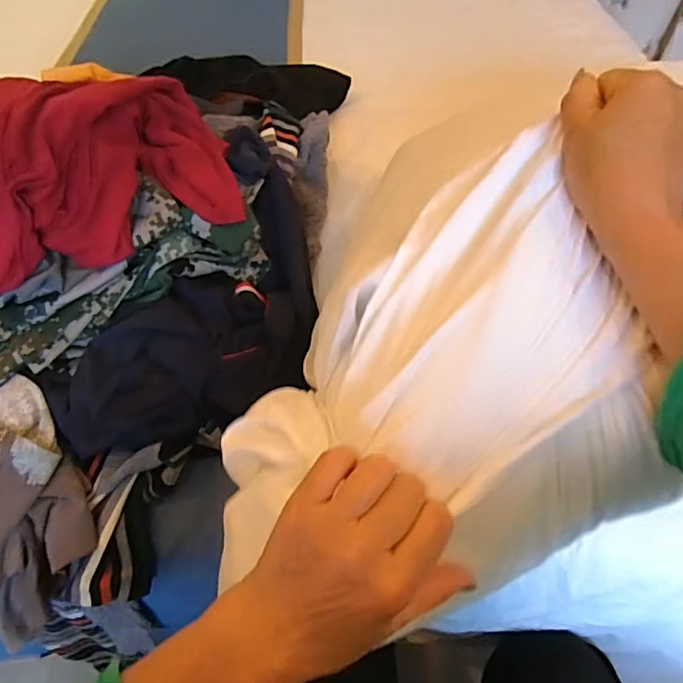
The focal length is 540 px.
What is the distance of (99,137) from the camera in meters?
0.487

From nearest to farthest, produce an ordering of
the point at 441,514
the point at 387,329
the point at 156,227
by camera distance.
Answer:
the point at 441,514, the point at 387,329, the point at 156,227

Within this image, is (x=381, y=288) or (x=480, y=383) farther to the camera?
(x=381, y=288)

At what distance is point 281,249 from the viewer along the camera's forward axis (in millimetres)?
585

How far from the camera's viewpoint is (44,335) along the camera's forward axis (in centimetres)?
50.0

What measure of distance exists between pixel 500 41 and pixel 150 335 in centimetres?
86.3

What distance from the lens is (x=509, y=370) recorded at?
12.98 inches

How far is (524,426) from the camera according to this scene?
0.325 m

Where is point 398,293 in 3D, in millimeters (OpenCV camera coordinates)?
(35, -31, 369)

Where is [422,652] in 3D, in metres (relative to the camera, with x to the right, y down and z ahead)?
(0.131, 0.526, 0.922)

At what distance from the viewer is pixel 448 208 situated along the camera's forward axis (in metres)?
0.392

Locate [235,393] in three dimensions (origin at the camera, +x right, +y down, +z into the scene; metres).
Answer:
(-0.106, 0.052, 0.519)

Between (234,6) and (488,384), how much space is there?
116.1 centimetres

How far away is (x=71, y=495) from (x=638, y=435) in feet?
1.441

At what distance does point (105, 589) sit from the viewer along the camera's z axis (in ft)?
1.497

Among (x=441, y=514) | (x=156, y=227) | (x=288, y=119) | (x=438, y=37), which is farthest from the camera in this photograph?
(x=438, y=37)

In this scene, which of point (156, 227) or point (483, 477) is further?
point (156, 227)

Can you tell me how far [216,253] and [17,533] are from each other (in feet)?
1.060

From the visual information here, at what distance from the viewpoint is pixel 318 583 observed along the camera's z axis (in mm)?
268

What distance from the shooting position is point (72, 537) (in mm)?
450

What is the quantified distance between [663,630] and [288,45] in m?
1.066

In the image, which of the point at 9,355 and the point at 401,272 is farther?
the point at 9,355

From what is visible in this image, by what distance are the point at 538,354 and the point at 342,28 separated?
994 millimetres
